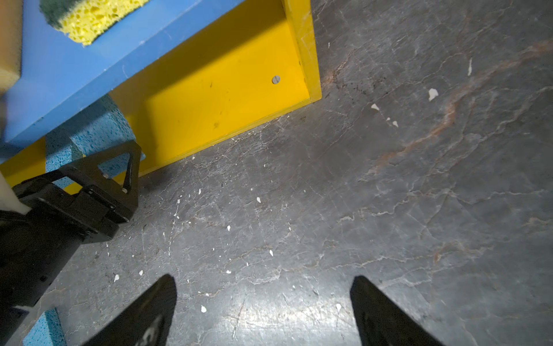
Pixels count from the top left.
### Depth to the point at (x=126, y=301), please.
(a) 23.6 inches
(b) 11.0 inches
(b) 11.0 inches

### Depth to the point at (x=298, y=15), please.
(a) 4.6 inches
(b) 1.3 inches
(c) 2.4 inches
(a) 4.6 inches

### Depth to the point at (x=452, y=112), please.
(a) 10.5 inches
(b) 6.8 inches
(b) 6.8 inches

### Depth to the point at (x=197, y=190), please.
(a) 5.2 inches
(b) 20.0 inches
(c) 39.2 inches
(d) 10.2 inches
(d) 10.2 inches

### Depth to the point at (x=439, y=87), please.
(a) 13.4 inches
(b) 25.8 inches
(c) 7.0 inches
(c) 7.0 inches

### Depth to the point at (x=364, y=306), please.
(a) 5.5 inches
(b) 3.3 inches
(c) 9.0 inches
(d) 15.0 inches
(b) 3.3 inches

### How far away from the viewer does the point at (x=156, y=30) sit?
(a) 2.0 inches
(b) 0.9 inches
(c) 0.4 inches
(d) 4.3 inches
(d) 4.3 inches

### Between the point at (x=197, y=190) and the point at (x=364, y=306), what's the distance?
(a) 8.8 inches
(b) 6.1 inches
(a) 8.8 inches

